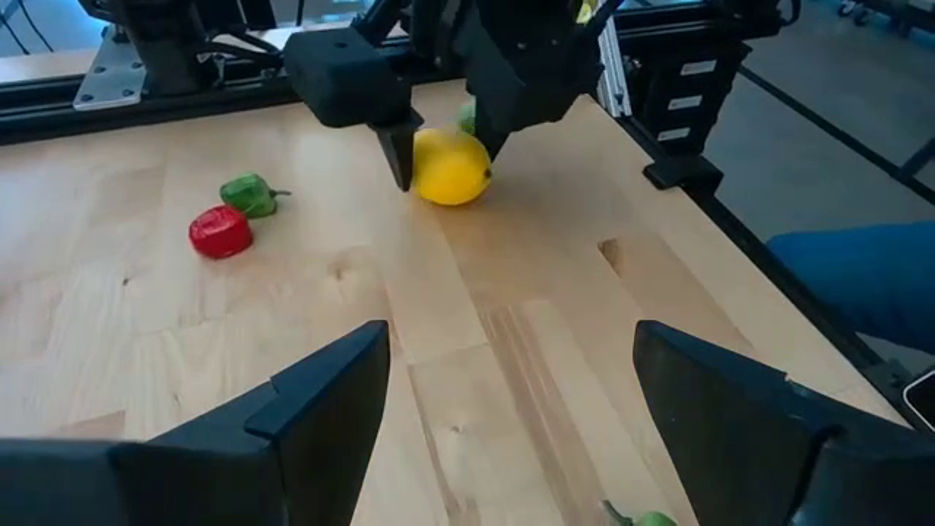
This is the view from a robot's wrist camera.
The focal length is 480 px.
Query: teleop here, will the red pepper fit between the pads at 0.85 inches open? Write 1 for yes and 0 for no.
Result: 0
